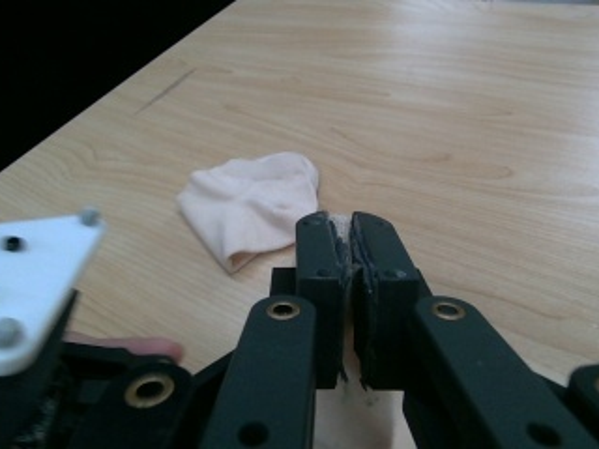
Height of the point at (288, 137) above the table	0.0 centimetres
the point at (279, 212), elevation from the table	1.9 centimetres
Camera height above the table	20.2 centimetres
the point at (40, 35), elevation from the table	4.0 centimetres
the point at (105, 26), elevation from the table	1.7 centimetres
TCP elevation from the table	11.2 centimetres
